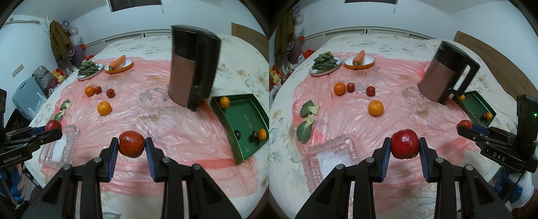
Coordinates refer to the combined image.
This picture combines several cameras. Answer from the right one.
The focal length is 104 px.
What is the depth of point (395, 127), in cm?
26.7
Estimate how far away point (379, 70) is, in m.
0.438
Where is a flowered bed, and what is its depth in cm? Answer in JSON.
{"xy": [386, 44], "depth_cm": 78.2}
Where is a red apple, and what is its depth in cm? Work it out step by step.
Location: (404, 146)
Edge pixels: (404, 129), (405, 159)
Span in pixels = sqrt((405 - 404)^2 + (159 - 129)^2) = 30 px
Actual span ≈ 3.1 cm
Distance from the camera = focal length * actual span / span in pixels = 104 * 3.1 / 30 = 10.7 cm
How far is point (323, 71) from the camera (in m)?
0.333
